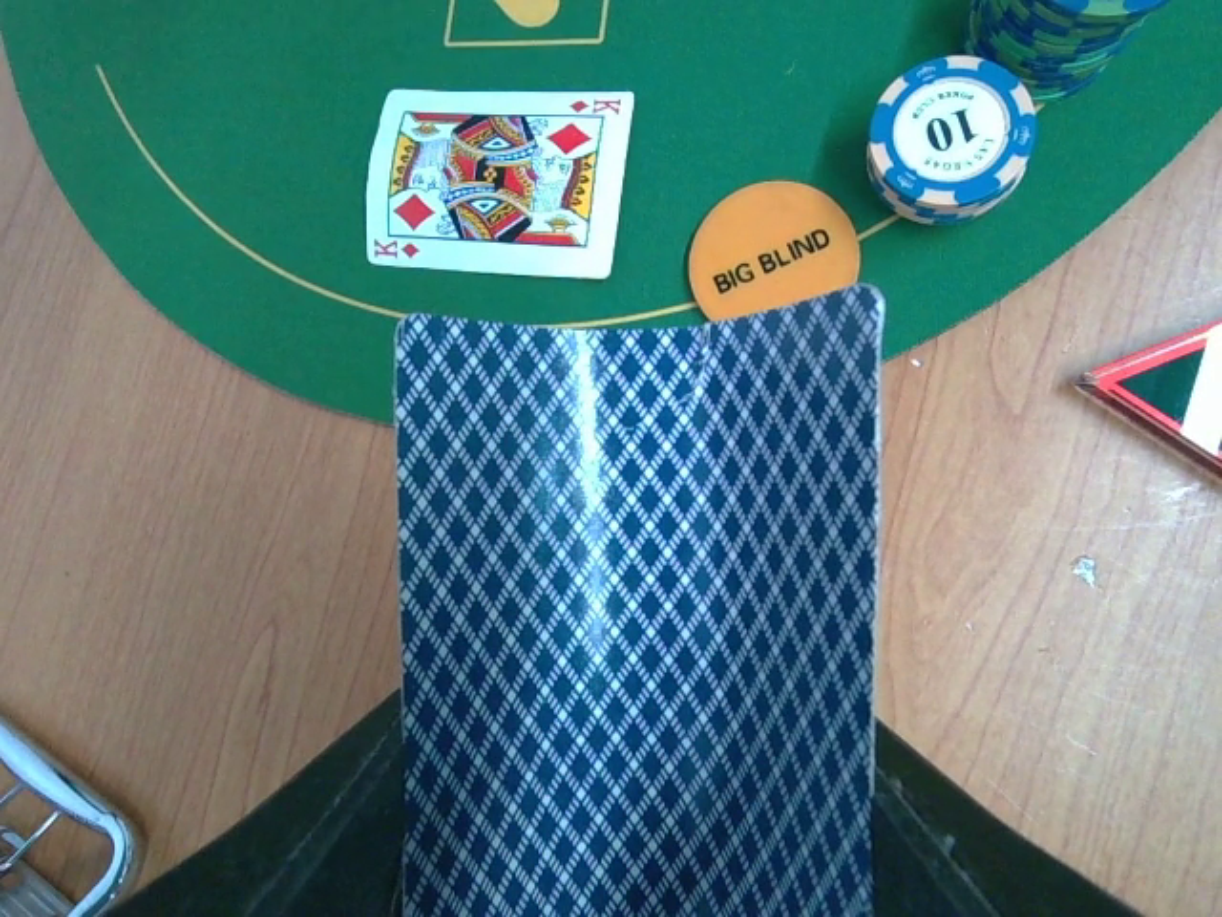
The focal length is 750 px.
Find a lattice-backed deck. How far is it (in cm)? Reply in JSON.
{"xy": [640, 631], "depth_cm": 8.1}
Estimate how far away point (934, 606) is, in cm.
20.5
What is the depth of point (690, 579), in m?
0.081
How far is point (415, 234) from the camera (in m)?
0.244
